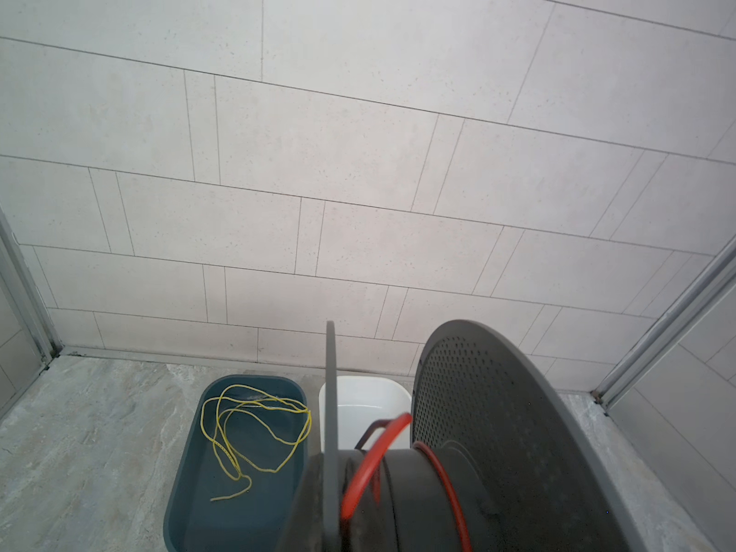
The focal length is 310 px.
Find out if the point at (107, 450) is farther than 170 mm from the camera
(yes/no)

yes

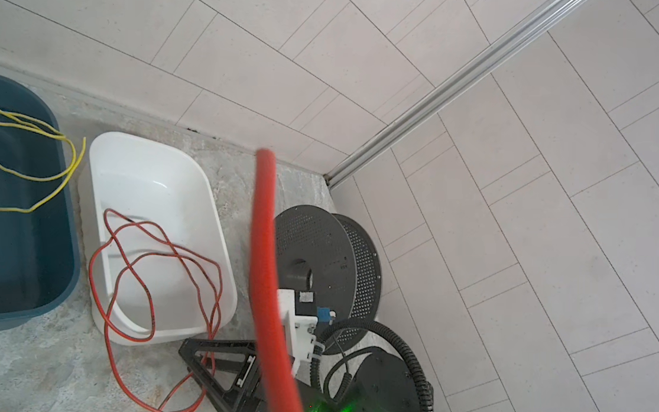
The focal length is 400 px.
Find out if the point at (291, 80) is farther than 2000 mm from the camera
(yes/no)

no

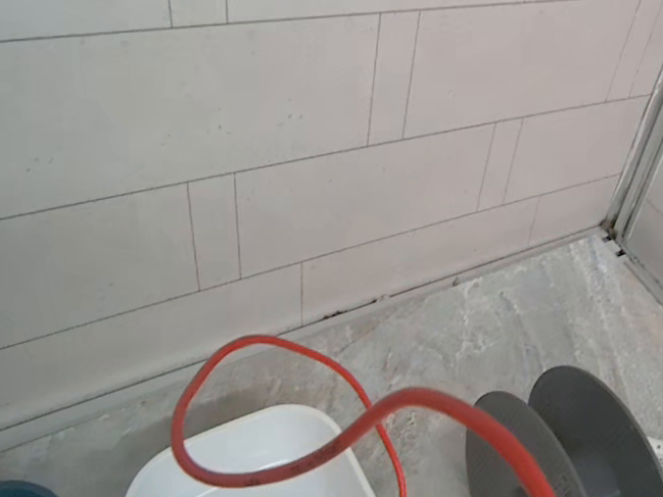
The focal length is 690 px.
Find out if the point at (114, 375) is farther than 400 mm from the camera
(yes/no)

yes

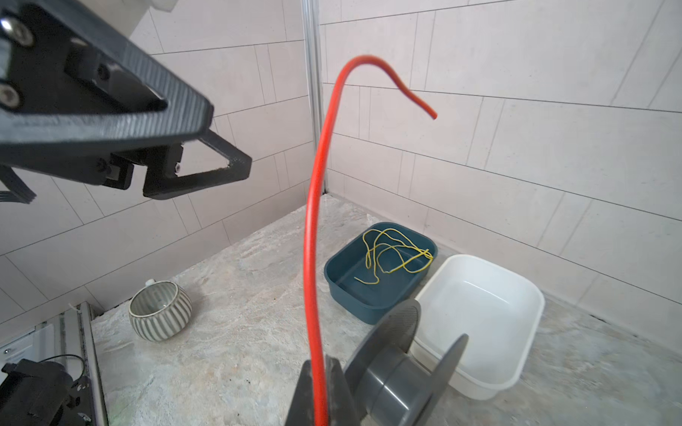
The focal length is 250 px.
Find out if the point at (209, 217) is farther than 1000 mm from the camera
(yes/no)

no

